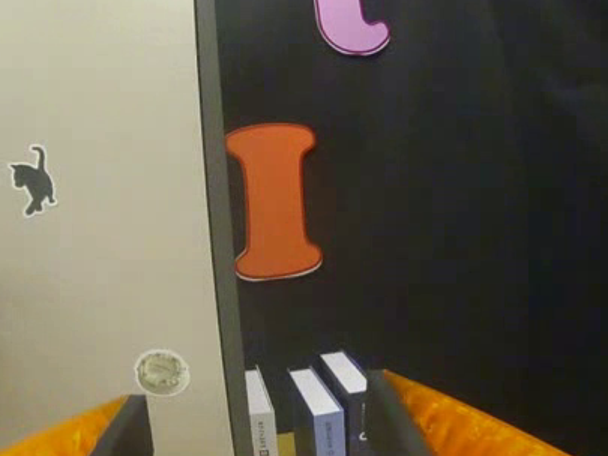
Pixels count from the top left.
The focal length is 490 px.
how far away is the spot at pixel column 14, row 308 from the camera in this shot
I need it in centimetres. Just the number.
30.6

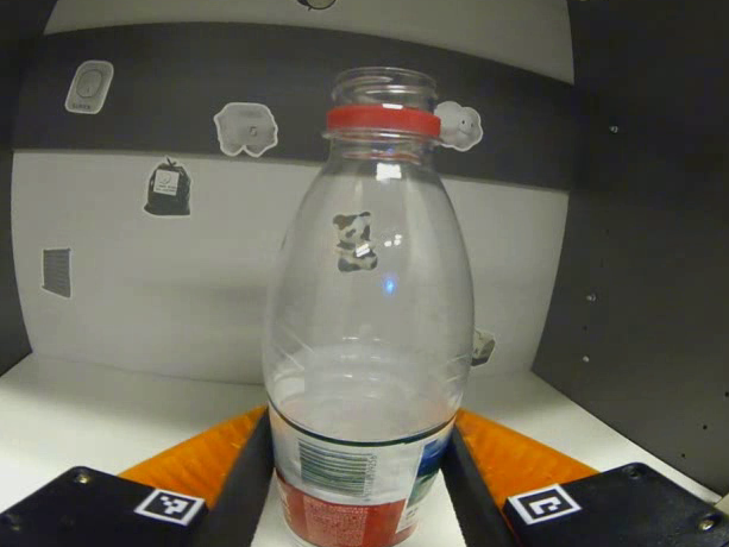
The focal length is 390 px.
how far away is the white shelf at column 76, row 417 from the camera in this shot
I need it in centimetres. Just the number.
20.8

